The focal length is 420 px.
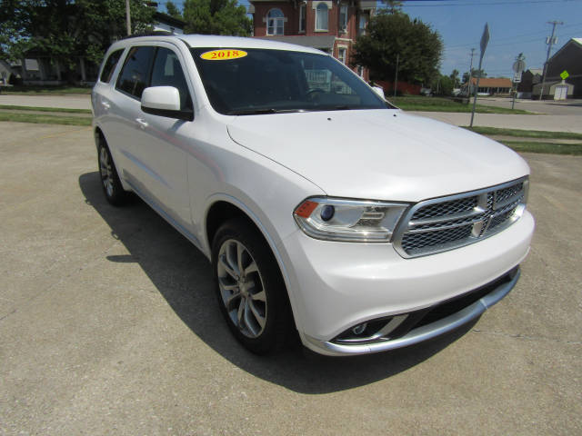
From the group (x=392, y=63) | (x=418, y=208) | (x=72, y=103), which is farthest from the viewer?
(x=392, y=63)

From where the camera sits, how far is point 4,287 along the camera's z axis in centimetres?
310

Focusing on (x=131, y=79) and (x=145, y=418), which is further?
(x=131, y=79)

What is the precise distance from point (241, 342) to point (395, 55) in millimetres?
38522

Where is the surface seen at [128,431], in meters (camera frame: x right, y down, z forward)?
(-0.74, 0.97, 1.92)

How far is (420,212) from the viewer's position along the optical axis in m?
1.94

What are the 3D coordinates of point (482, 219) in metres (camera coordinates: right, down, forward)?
(0.99, 0.01, 2.17)

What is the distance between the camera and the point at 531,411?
2.07 m

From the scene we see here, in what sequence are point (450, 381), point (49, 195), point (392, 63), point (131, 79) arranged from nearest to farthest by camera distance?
point (450, 381)
point (131, 79)
point (49, 195)
point (392, 63)

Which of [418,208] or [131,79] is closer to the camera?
[418,208]

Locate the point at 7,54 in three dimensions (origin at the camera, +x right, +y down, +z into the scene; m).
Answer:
(-18.55, -10.75, 27.50)

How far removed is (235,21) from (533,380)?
59649mm

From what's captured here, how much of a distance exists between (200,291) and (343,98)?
6.14ft

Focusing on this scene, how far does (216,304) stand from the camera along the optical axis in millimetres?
2971

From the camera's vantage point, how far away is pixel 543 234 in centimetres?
437

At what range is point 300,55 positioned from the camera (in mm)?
3625

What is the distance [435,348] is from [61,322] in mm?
2351

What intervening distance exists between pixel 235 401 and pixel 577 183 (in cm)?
643

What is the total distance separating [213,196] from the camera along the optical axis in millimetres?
2428

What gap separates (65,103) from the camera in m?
18.8

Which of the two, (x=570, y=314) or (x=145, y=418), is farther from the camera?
(x=570, y=314)

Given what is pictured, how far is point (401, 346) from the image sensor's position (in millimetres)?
1970

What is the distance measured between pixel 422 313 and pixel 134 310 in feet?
6.30
